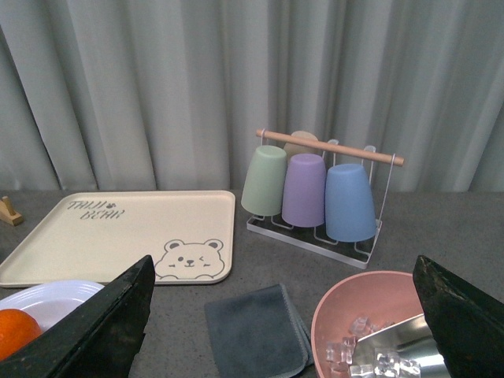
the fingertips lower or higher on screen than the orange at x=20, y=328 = higher
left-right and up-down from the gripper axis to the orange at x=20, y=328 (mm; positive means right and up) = (-274, -243)
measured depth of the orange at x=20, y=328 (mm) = 356
